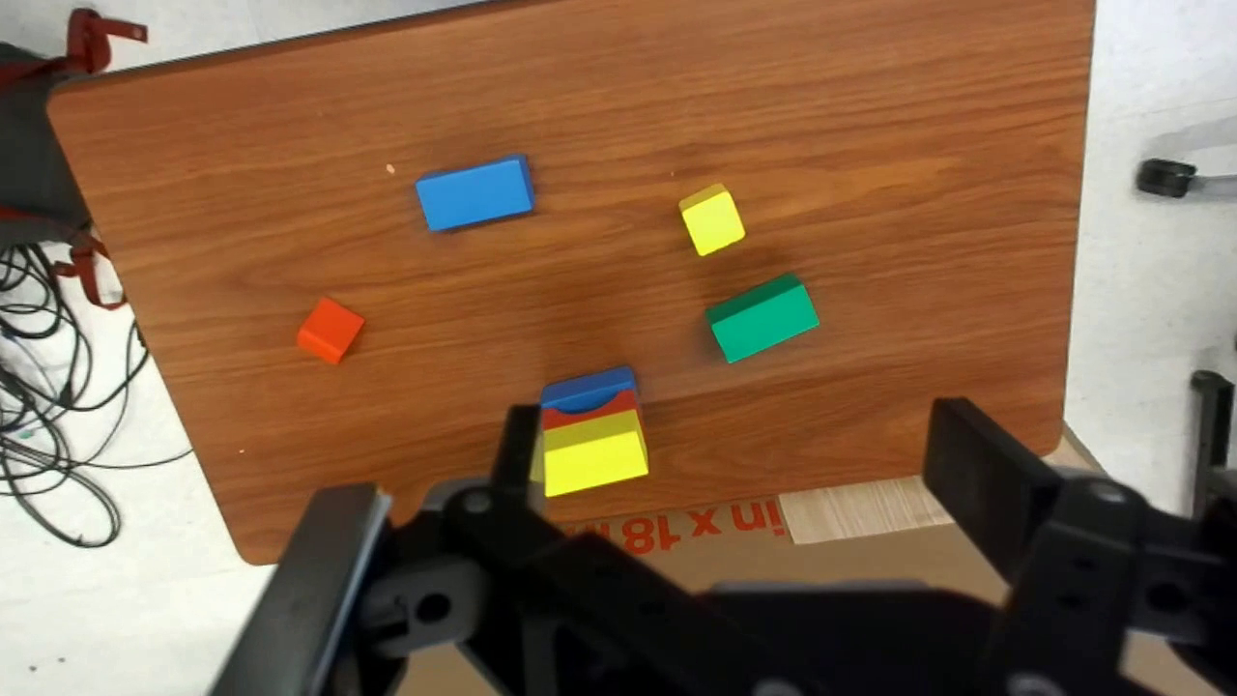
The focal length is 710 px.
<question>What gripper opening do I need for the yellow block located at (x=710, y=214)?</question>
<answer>1.1 in.</answer>
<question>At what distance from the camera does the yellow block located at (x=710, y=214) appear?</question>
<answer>15.7 in.</answer>
